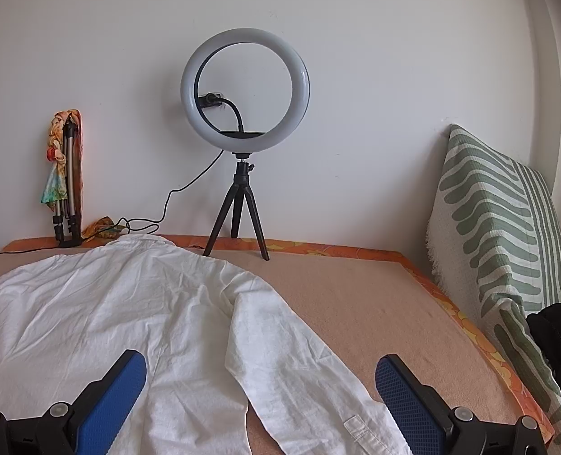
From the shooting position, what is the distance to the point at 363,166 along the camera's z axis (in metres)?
0.699

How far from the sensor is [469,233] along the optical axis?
1.921 ft

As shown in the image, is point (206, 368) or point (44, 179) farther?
point (44, 179)

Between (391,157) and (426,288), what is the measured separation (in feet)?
1.175

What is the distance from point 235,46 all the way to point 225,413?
66.4 cm

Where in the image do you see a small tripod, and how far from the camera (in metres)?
[241, 177], 0.568 metres

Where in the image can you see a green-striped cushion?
(505, 229)

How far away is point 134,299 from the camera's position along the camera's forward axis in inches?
14.51

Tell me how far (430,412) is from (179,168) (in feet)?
2.127

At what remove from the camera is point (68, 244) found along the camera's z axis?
0.531 m

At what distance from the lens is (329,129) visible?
64.6cm

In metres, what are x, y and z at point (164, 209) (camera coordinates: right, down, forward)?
(-0.281, -0.050, 0.639)

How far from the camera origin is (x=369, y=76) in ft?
1.993

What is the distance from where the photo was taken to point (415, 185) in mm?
750

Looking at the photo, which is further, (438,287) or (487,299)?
(438,287)

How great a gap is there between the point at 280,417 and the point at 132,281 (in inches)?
12.78

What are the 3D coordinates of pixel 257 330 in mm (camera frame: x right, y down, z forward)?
(-28, 132, 337)

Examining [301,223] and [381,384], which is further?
[301,223]

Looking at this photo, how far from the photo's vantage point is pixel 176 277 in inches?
17.63
